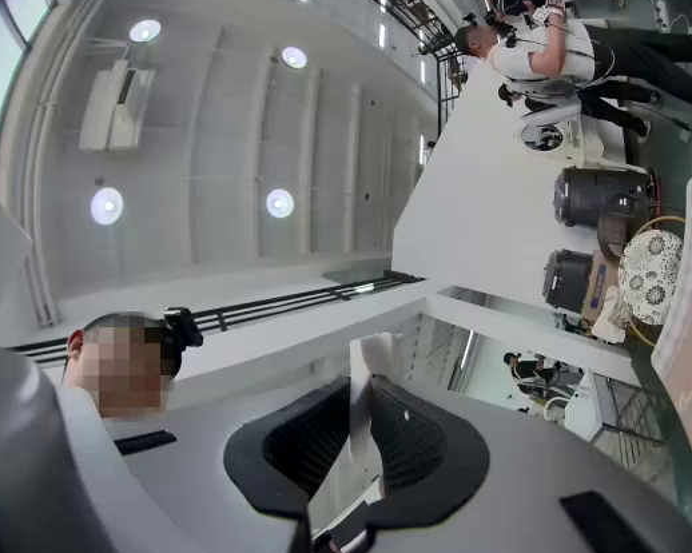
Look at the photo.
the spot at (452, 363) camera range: 4.08 meters
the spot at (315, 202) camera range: 4.69 meters
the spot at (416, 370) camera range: 3.03 meters
